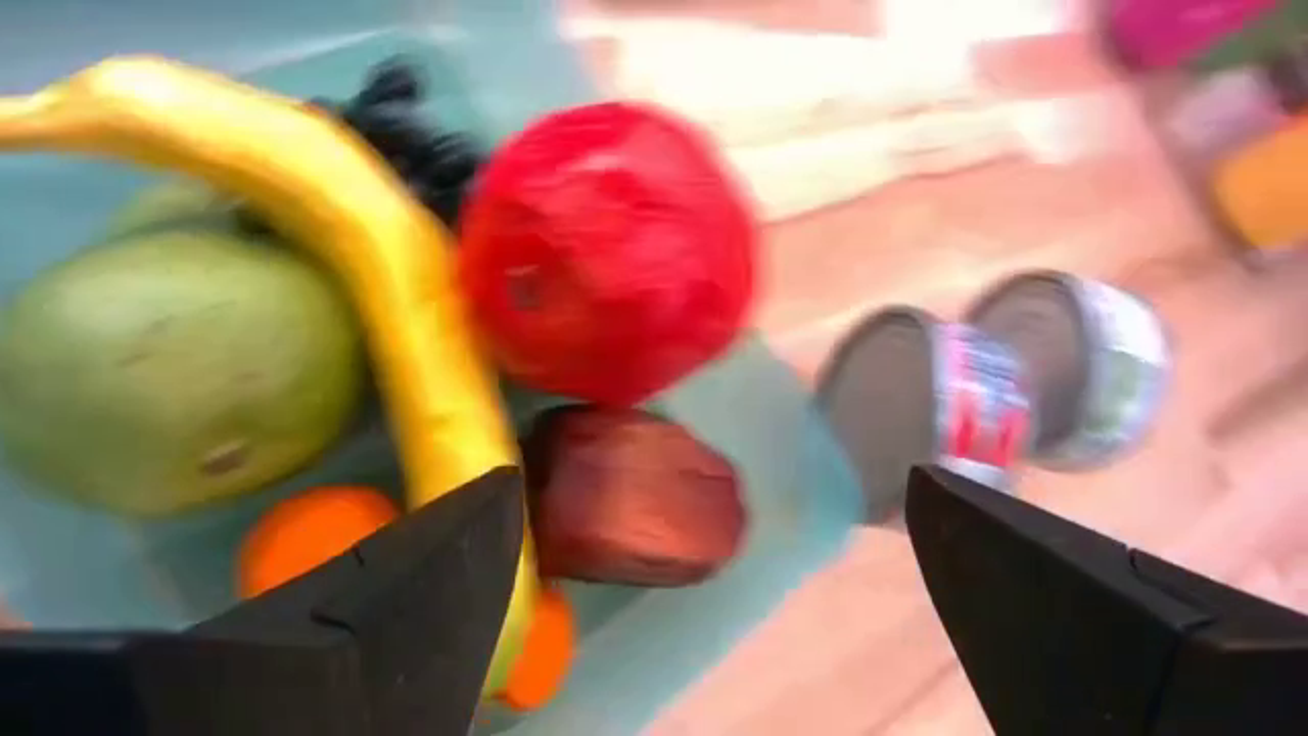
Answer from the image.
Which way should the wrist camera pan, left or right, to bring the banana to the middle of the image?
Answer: left
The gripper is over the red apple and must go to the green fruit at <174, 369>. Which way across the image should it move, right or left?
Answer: left
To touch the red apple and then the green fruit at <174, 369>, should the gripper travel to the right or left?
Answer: left
